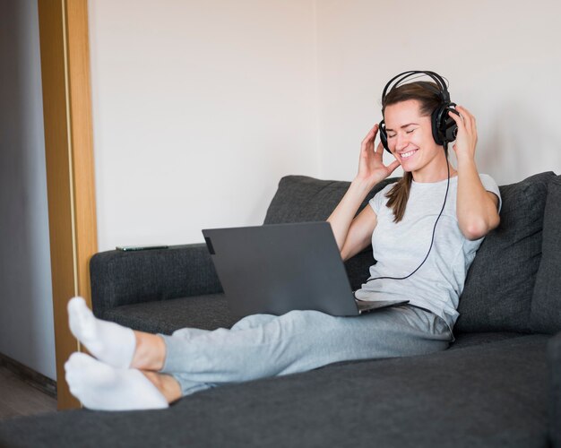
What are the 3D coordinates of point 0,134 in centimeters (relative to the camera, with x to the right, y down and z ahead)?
(-136, -43, 349)

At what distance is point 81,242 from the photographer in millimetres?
2689

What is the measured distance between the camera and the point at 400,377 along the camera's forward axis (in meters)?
1.37

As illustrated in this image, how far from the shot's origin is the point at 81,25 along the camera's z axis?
2.70 metres

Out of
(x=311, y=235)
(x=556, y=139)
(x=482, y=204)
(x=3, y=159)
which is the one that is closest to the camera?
(x=311, y=235)

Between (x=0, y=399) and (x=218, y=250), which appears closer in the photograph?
(x=218, y=250)

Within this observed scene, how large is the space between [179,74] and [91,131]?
18.7 inches

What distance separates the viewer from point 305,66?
3373 millimetres

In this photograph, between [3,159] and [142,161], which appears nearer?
[142,161]

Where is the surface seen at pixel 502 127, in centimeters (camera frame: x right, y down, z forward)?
(76, -33, 247)

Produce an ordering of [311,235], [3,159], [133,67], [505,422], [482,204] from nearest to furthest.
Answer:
1. [505,422]
2. [311,235]
3. [482,204]
4. [133,67]
5. [3,159]

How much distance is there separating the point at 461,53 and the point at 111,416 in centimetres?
192

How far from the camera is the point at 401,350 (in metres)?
1.72

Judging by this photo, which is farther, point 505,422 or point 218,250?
point 218,250

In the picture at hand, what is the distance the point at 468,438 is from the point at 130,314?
1487mm

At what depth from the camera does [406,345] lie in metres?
1.73

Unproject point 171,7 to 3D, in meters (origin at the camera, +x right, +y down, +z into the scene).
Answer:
(-0.45, -0.89, 2.96)

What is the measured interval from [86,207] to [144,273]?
1.23 ft

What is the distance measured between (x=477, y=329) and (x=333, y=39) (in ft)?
5.69

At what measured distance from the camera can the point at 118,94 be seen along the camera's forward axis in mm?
2818

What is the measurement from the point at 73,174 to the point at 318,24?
138 centimetres

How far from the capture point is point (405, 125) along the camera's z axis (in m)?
2.06

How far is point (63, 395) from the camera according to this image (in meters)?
2.78
